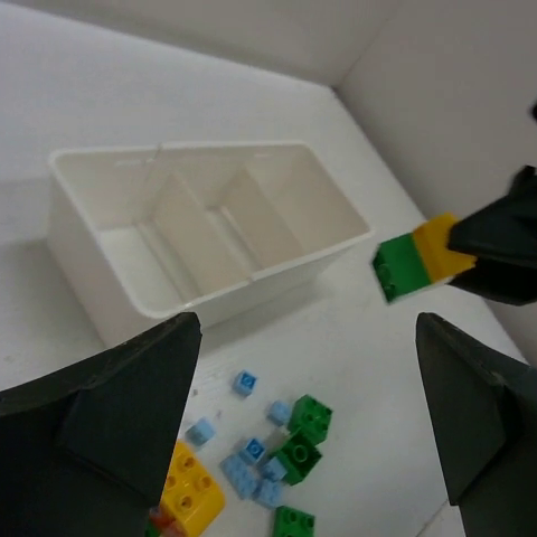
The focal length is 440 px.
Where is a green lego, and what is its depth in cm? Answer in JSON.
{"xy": [311, 414], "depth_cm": 38.3}
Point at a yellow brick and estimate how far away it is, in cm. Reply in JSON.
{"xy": [443, 263], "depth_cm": 22.0}
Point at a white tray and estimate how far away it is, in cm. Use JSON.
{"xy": [165, 229], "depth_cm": 41.8}
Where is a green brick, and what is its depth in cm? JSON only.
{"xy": [299, 455], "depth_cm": 36.1}
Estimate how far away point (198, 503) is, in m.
0.265
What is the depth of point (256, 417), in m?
0.376
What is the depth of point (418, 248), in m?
0.229
